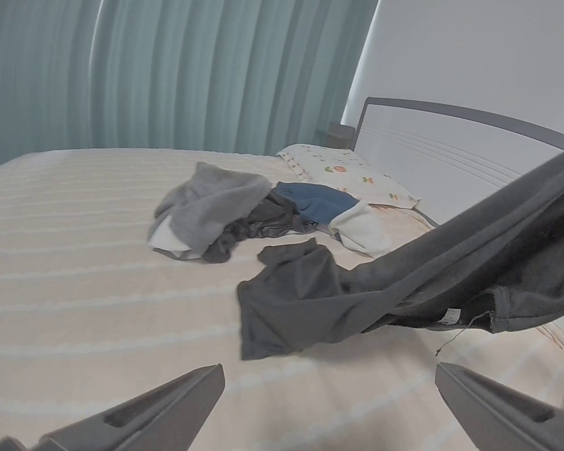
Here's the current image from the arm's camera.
From the camera's viewpoint, the closer of the surface at (189, 128) and the surface at (326, 349) is the surface at (326, 349).
Relative to the camera, the surface at (427, 57) sits at a depth of 80.0 cm.
The segment joining the surface at (427, 57) and the surface at (189, 132) has a length of 139.1 cm.
In camera coordinates, the surface at (222, 442) has a depth of 16.1 cm.
The surface at (189, 132) is at a depth of 145.3 cm.
